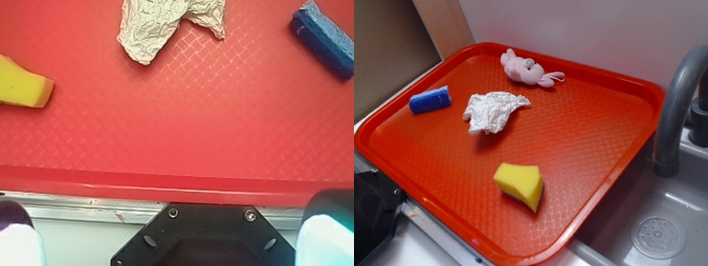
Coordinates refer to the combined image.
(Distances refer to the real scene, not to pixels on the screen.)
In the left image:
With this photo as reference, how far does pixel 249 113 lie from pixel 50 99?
6.97 inches

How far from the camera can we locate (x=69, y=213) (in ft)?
0.997

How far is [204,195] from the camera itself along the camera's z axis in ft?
0.943

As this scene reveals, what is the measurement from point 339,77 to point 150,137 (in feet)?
0.578

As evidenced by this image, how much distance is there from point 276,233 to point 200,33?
183 mm

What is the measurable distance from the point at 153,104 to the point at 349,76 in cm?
17.1

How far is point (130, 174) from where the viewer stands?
30.2 centimetres

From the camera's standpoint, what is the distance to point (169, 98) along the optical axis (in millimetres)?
303

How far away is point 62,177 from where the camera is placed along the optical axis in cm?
29.1

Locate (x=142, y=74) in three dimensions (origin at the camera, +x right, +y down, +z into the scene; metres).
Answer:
(-0.031, -0.051, 0.303)

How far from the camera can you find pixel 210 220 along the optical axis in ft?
0.974

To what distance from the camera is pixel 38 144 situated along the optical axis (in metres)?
0.298

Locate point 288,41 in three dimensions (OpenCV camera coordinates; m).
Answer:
(0.100, -0.081, 0.306)

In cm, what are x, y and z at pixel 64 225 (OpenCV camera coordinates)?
(-9.9, 8.2, 30.5)

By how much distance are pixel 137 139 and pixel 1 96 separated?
0.397ft

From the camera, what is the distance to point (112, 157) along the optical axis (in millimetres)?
302

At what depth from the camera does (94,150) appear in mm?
301

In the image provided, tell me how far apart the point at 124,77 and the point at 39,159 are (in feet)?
0.339
